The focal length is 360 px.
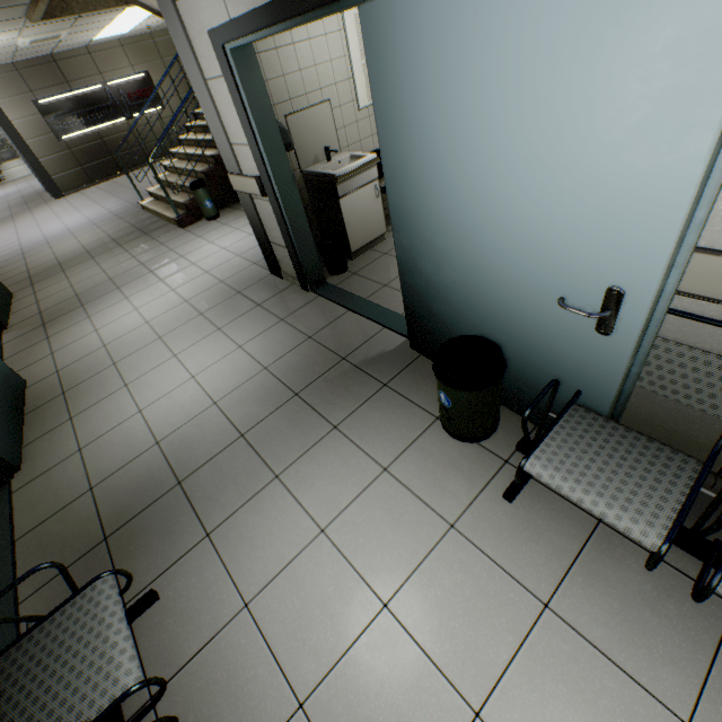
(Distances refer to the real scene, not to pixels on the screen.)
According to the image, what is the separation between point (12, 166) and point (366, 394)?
3673 cm

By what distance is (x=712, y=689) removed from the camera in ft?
4.27

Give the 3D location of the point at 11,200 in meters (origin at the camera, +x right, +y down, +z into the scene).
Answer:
(-13.30, -6.12, 13.75)

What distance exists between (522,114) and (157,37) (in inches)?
627

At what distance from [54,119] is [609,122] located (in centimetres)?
1544

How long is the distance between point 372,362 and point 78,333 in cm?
387

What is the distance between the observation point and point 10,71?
1005 cm

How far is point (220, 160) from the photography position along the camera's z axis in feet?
21.6

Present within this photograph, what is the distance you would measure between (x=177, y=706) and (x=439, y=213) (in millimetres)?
2595

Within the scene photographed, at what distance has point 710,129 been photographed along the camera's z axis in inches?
37.1

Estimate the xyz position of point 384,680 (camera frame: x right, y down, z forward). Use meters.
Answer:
(0.10, 1.33, 1.50)

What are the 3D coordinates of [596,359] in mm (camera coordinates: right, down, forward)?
(1038, -7, 1593)

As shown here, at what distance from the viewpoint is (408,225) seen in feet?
6.93

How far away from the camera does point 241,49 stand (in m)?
2.64

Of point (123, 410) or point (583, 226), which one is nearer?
point (583, 226)

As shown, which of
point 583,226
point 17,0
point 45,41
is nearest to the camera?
point 583,226

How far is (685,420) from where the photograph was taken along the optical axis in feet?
5.53

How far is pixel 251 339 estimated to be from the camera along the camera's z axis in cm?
355

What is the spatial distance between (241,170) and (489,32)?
291cm

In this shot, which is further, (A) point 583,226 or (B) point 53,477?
(B) point 53,477

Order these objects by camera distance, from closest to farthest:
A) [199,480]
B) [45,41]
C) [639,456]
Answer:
[639,456] < [199,480] < [45,41]

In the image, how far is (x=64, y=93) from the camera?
10852mm
